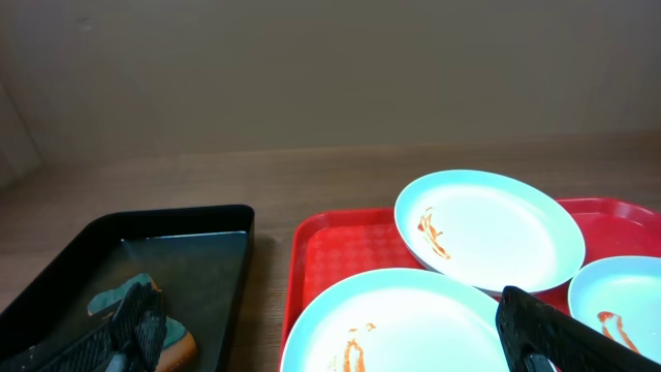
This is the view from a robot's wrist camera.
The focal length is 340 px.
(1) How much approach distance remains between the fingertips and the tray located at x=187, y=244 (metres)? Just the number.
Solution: 0.24
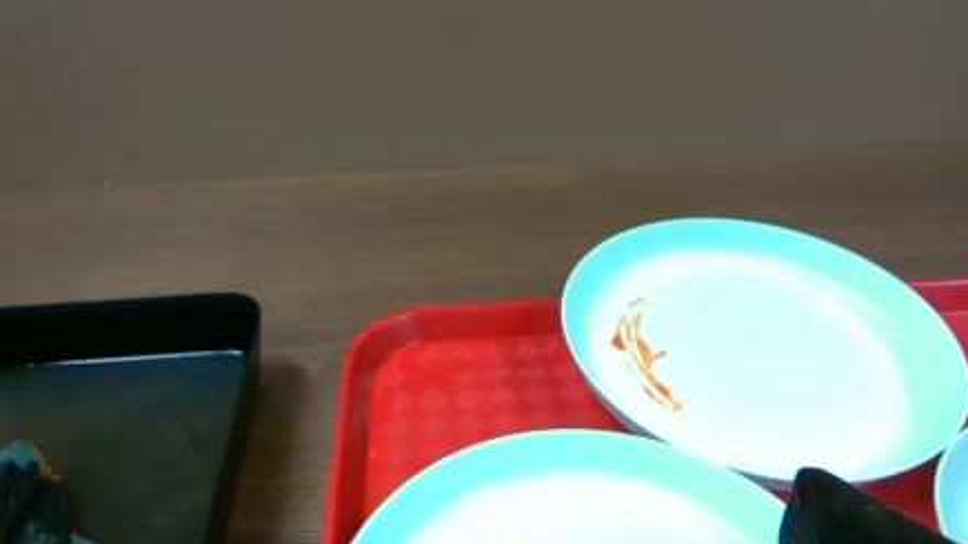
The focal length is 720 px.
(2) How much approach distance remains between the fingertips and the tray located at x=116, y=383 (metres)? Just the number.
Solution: 0.24
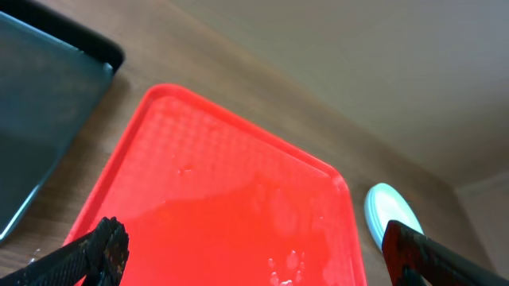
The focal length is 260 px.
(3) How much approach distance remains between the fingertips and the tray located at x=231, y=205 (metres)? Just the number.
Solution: 0.21
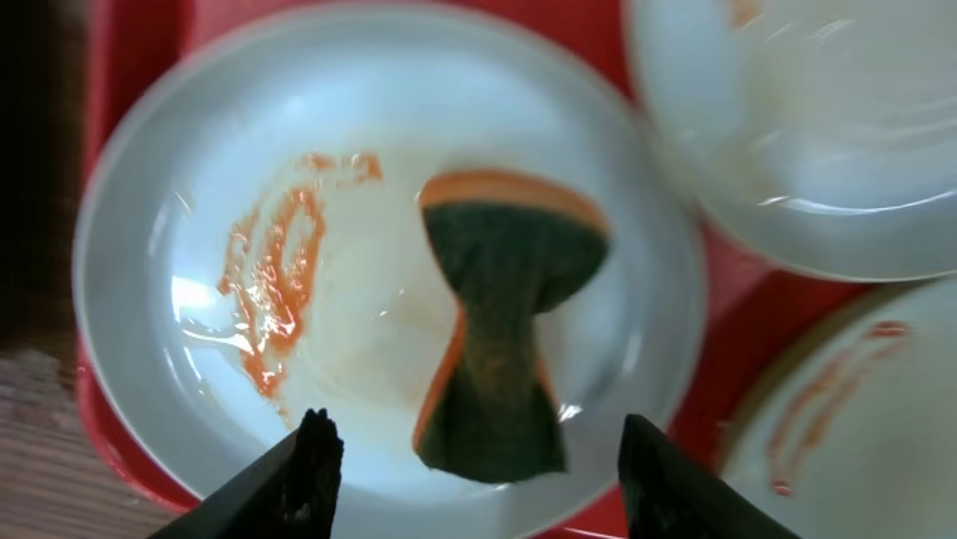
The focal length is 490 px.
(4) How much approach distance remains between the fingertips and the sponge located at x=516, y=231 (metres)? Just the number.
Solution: 0.04
